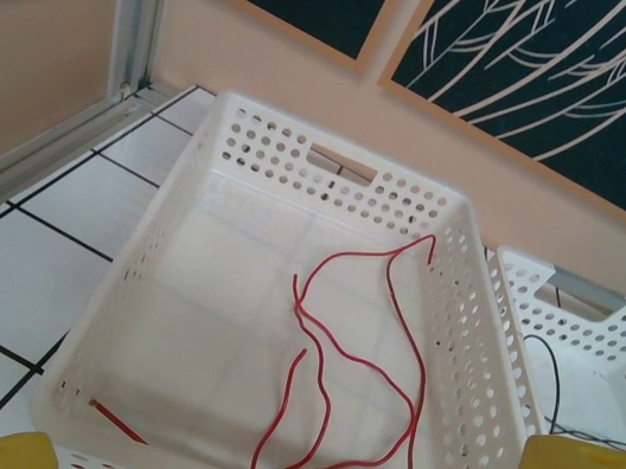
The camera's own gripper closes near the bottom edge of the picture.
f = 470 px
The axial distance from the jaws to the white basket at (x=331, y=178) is 0.378 meters.
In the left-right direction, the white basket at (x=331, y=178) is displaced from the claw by 0.044 meters to the right.
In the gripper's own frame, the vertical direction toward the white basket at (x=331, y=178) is down.
